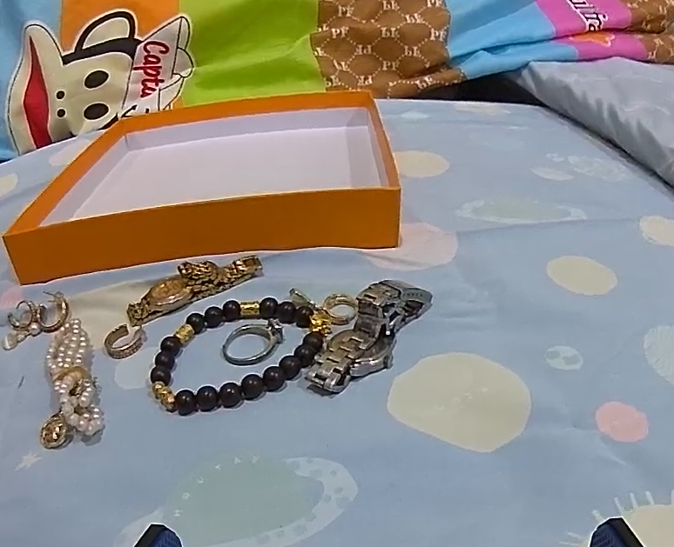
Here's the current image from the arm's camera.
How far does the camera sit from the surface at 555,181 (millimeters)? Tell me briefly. 331 millimeters or so.
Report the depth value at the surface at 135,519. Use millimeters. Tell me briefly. Roughly 143 millimeters.
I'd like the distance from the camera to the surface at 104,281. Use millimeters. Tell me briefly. It's about 253 millimeters away.
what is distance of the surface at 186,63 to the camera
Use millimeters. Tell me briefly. Close to 546 millimeters.
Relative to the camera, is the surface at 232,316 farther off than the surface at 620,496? yes
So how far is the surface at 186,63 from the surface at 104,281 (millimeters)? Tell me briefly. About 379 millimeters apart.
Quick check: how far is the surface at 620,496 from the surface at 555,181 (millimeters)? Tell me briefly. Roughly 240 millimeters.
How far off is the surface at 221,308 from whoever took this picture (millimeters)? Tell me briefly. Roughly 221 millimeters from the viewpoint.
